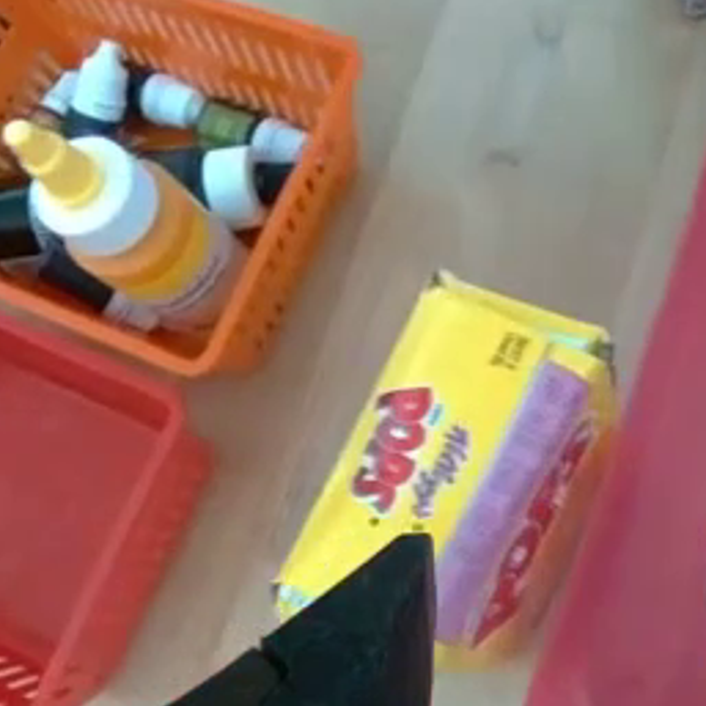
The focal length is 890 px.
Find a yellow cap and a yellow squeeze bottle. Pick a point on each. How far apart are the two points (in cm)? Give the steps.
Yellow cap: at (59, 166), depth ≈ 20.6 cm
Yellow squeeze bottle: at (144, 237), depth ≈ 23.1 cm
Offset in the image plane ≈ 1.6 cm
Depth offset = 23.1 - 20.6 = 2.5 cm
Straight-line distance = √(offset in the image plane² + depth offset²) = √(1.6² + 2.5²) = 3.0 cm
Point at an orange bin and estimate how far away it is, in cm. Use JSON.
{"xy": [28, 1], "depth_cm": 31.3}
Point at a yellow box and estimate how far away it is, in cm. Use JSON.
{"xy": [473, 449], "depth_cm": 16.2}
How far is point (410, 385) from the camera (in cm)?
16.9
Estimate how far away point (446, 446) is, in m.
0.16
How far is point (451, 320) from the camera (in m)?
0.17
